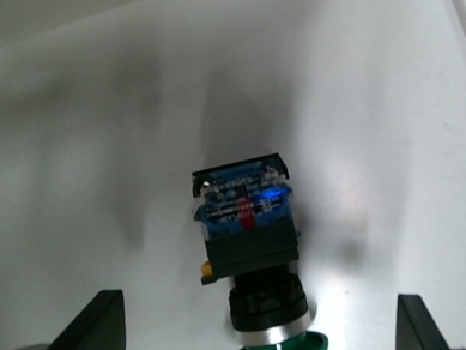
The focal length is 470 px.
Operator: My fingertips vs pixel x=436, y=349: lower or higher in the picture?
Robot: The fingertips are higher in the picture.
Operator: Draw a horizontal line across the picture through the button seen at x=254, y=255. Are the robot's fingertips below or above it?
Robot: In the picture, the robot's fingertips are below the button seen at x=254, y=255.
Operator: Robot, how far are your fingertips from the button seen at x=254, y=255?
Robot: That's about 17 millimetres.
